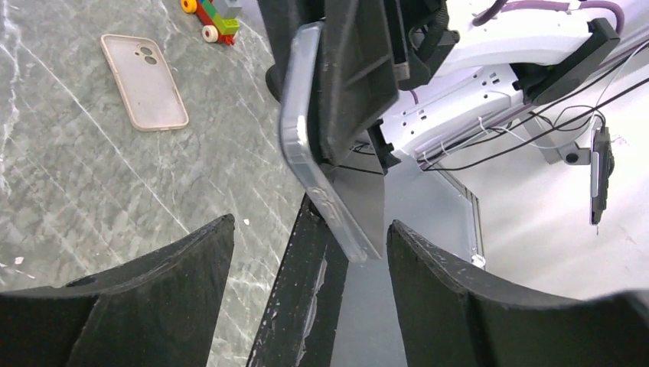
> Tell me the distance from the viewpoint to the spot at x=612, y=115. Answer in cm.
About 89.7 cm.
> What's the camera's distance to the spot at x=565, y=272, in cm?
About 152.5 cm.
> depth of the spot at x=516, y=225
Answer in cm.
About 131.0 cm.
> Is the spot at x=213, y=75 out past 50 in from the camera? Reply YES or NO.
NO.
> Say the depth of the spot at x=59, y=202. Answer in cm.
About 34.1 cm.
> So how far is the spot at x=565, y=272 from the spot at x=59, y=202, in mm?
About 1880 mm.
